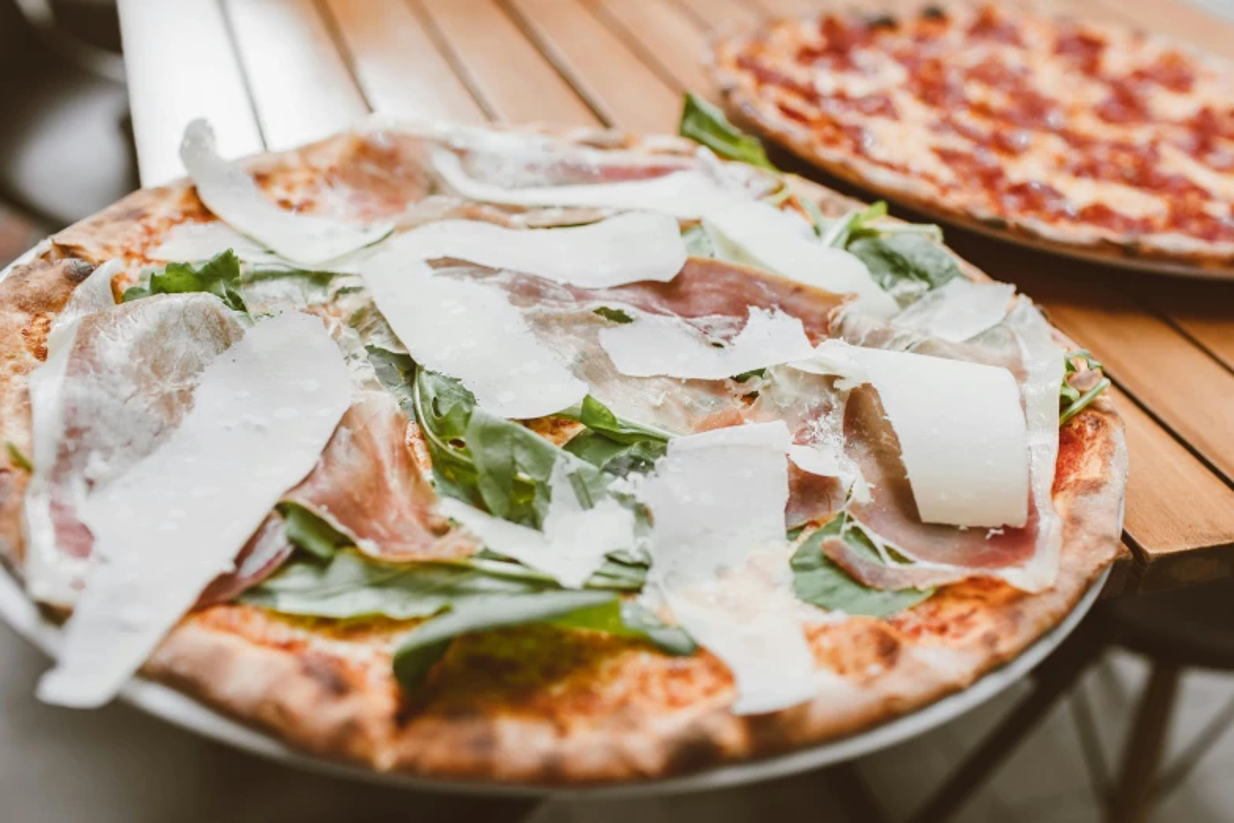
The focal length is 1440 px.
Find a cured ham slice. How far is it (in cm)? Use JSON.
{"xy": [111, 415], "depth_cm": 35.3}
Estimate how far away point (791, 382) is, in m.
0.413
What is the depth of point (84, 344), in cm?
36.3
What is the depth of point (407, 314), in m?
0.415
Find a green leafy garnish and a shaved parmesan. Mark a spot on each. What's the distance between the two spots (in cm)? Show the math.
Green leafy garnish: pixel (379, 587), depth ≈ 34.3 cm
Shaved parmesan: pixel (197, 499), depth ≈ 34.3 cm
Gap across the image ≈ 4.8 cm
Depth gap = 34.3 - 34.3 = 0.0 cm
Straight-line distance = √(gap across the image² + depth gap²) = √(4.8² + 0.0²) = 4.8 cm
